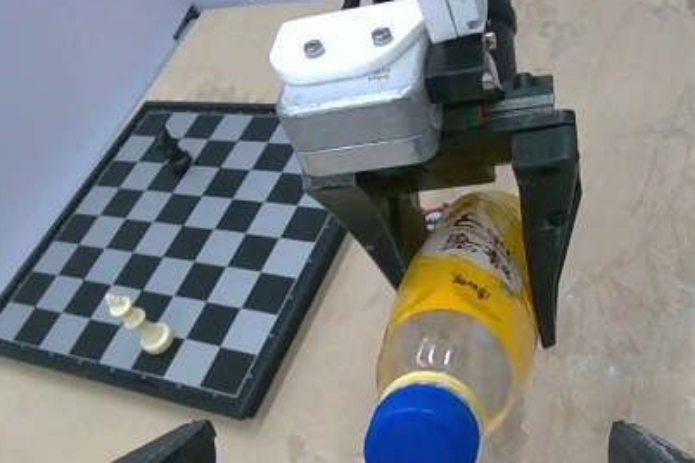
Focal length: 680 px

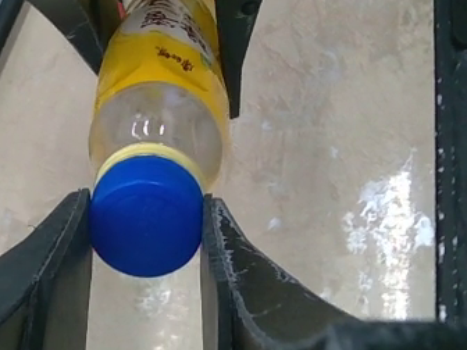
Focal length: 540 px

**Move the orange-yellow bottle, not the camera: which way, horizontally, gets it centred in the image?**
right

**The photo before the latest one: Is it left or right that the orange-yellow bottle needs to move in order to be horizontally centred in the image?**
left

